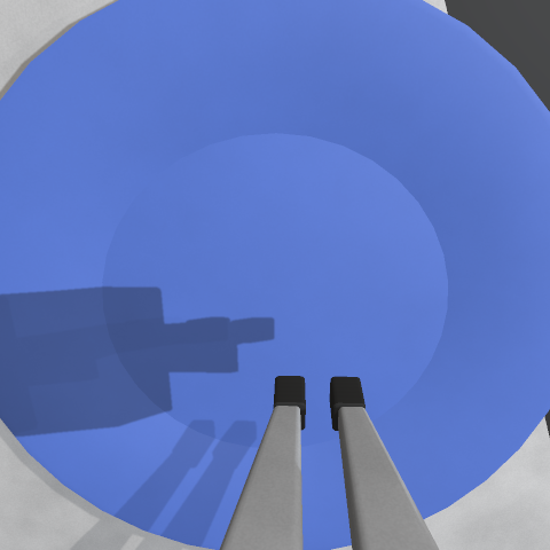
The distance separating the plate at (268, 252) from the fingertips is 7 cm.
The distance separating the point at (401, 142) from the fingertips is 10 cm.
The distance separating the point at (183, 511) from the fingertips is 13 cm.
